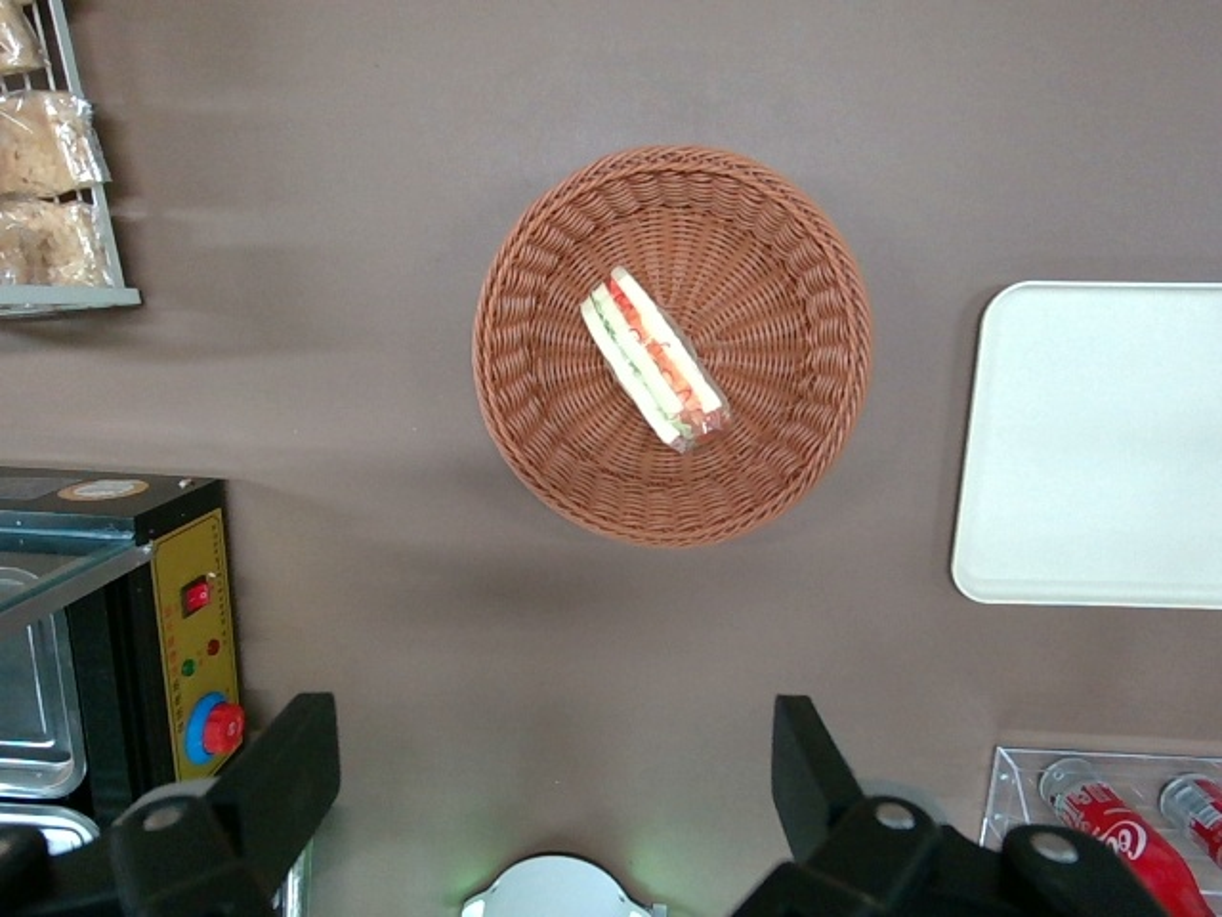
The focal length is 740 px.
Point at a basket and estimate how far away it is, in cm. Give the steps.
Pixel: (753, 272)
Edges: (672, 148), (672, 545)
Size in the image = 545 - 148 = 397 px
Real size: about 28.9 cm
Depth = focal length * real size / size in the image = 740 * 28.9 / 397 = 53.9 cm
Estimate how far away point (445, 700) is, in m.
0.683
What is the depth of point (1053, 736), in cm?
66.1
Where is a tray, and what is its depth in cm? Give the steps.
Pixel: (1093, 495)
Edges: (1087, 283), (1087, 604)
Size in the image = 604 - 283 = 321 px
Real size: about 26.7 cm
Depth = focal length * real size / size in the image = 740 * 26.7 / 321 = 61.6 cm
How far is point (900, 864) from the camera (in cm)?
9.3
